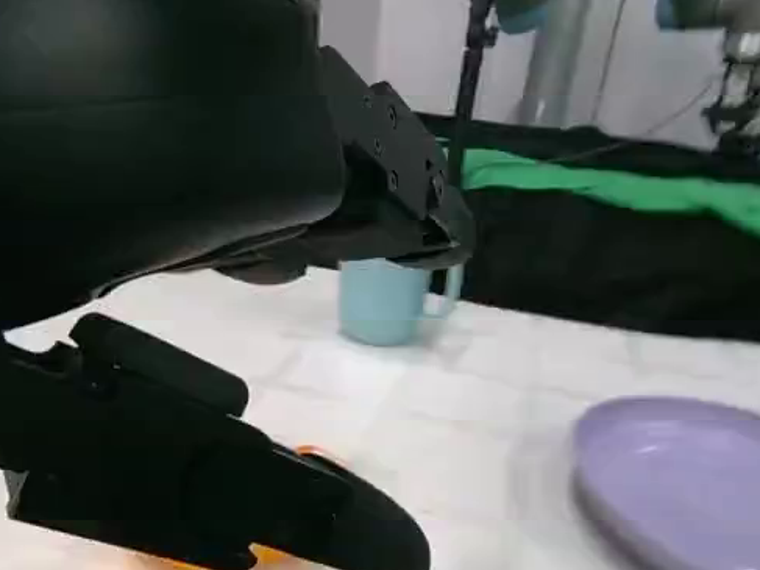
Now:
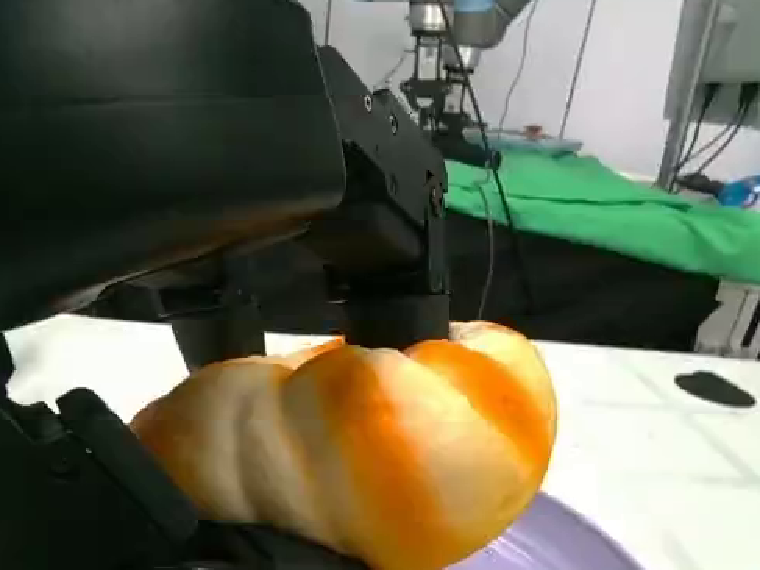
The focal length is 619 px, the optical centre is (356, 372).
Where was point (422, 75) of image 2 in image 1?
[727, 101]
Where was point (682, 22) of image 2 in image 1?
out of view
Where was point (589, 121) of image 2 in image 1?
out of view
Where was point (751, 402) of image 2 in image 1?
out of view
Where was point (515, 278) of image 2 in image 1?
out of view
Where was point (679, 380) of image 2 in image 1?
out of view
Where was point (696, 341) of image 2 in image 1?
out of view
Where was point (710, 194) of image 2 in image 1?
out of view
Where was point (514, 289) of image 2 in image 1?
out of view
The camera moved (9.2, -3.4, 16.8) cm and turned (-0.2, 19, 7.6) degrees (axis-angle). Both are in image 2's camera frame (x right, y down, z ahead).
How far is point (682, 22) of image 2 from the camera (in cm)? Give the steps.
In image 1: out of view, so can't triangulate
Depth by eye ≈ 122.3 cm
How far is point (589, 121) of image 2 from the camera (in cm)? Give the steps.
In image 1: out of view, so can't triangulate
Depth by eye ≈ 187.3 cm
